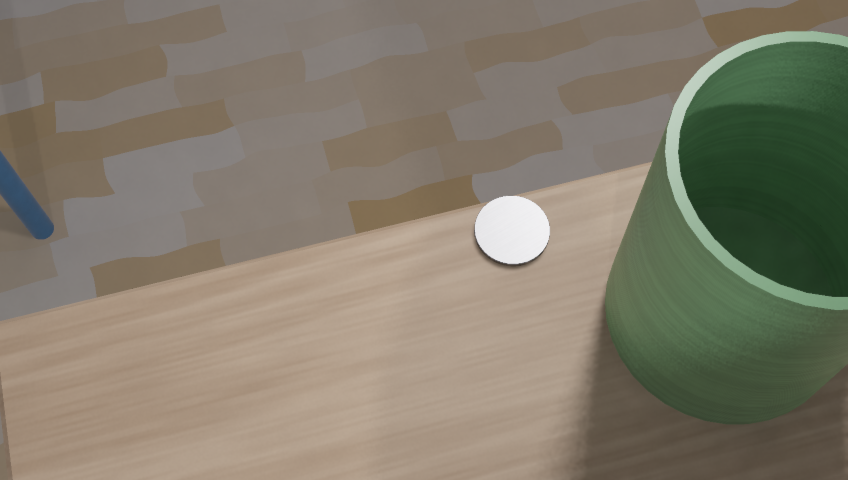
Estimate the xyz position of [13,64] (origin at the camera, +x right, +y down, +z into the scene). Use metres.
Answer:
(-0.529, -0.226, 1.431)

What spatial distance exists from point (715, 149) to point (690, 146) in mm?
15

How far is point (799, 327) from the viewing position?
256mm

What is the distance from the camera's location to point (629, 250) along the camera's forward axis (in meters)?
0.306

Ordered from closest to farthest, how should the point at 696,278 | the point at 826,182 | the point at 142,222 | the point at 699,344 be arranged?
the point at 696,278
the point at 699,344
the point at 826,182
the point at 142,222

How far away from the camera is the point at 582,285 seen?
350 millimetres

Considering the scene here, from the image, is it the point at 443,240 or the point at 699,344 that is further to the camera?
the point at 443,240

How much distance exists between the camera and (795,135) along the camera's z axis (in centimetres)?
31.1

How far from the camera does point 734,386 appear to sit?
300 mm

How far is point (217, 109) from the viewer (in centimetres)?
140.3

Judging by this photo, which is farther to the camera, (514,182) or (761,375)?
(514,182)

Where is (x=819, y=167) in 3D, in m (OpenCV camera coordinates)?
(0.113, -0.021, 0.318)

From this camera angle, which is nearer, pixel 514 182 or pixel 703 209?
pixel 703 209

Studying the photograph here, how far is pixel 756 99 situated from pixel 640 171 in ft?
0.242

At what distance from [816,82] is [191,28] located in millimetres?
1257

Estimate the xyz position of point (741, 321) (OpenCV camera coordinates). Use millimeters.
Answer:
(75, 19, 264)

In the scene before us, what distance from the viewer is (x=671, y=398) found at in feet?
1.076

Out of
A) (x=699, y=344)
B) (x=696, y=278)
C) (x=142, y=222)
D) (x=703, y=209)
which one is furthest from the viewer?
(x=142, y=222)

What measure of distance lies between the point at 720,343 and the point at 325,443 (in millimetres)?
120

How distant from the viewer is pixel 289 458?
1.076 ft

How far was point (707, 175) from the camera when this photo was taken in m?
0.335

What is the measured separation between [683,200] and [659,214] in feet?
0.049

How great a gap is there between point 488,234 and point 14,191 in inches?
38.80
